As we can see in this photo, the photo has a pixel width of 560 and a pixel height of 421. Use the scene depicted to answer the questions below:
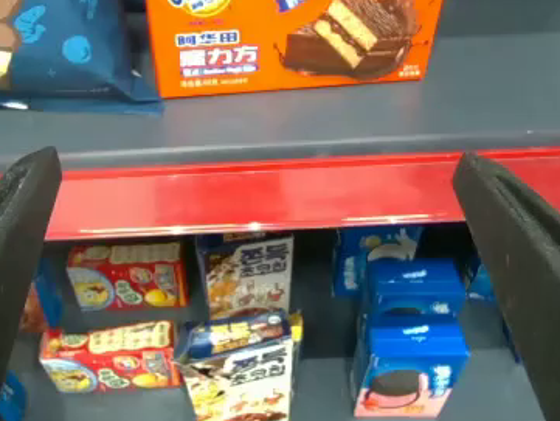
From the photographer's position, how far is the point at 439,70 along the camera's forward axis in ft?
1.182

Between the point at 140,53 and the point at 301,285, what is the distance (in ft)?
1.362

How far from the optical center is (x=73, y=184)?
0.272m

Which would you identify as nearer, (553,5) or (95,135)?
(95,135)

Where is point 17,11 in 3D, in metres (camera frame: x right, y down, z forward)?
(-0.145, -0.111, 0.263)

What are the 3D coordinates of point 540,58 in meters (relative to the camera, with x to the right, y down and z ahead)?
(0.182, -0.108, 0.377)

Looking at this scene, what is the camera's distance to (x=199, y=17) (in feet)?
0.940

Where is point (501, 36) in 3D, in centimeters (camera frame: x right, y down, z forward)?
(16.5, -13.1, 39.9)

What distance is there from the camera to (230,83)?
32.0cm

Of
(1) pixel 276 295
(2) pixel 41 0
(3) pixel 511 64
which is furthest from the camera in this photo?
(1) pixel 276 295

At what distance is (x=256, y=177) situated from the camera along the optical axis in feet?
0.950

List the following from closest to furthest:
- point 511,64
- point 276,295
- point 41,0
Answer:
1. point 41,0
2. point 511,64
3. point 276,295

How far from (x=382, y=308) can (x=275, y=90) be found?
30.5 centimetres

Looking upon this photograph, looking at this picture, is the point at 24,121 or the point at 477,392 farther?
the point at 477,392

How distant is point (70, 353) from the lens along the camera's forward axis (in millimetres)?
545

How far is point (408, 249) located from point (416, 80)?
0.282 metres

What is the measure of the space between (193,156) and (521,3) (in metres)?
0.328

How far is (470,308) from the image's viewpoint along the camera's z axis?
67.8 centimetres

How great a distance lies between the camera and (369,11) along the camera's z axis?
1.006 ft

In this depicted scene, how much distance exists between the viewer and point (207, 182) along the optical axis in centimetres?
28.5

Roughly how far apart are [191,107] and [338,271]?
0.380 metres

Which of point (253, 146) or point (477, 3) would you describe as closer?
point (253, 146)

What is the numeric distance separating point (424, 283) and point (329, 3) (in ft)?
1.182
